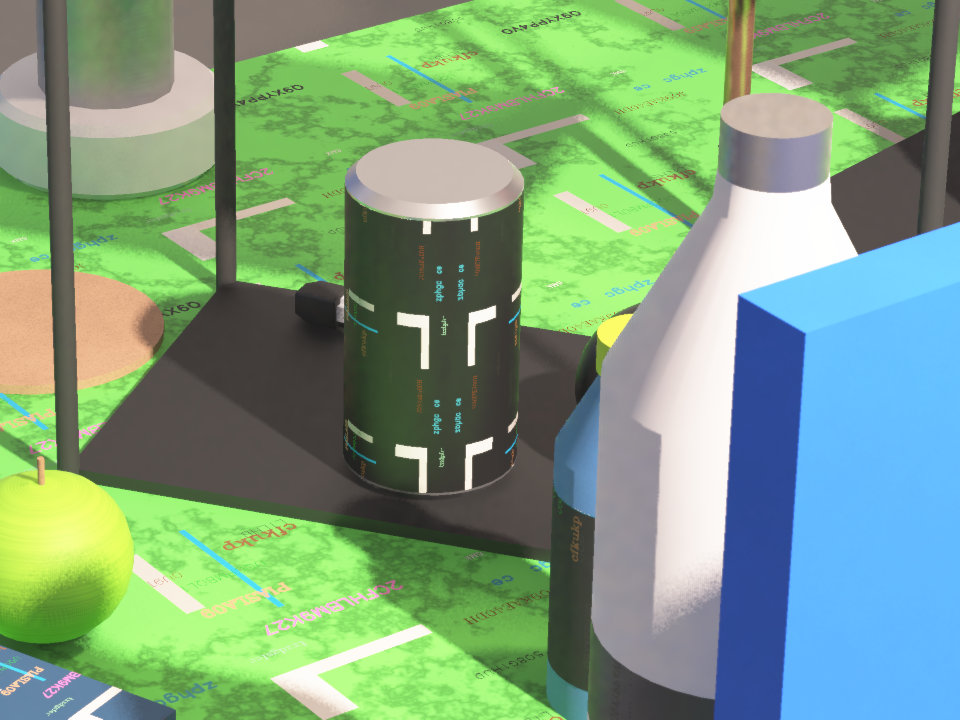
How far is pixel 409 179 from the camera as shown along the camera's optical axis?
4.784 feet

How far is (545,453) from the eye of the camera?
153.0cm

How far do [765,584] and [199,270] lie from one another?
91.5 centimetres

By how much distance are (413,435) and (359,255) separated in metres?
0.07

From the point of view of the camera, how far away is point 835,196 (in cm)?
173.3

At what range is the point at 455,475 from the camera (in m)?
1.49

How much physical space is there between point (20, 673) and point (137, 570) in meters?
0.14

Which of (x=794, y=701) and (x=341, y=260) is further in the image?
(x=341, y=260)

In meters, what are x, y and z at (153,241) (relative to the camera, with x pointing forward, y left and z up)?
(1.702, 0.139, 0.050)

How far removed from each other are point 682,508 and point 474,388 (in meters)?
0.41

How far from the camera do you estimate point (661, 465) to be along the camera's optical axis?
42.12 inches

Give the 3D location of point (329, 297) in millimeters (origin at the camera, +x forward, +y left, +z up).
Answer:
(1614, 61, 25)

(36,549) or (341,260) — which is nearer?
(36,549)

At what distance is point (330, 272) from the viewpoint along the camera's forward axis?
1678 millimetres

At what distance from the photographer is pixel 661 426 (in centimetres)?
106.6

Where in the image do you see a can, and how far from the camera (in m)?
[432, 317], 1.456 m

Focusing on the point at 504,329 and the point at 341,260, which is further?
the point at 341,260

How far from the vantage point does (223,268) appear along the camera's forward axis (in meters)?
1.65
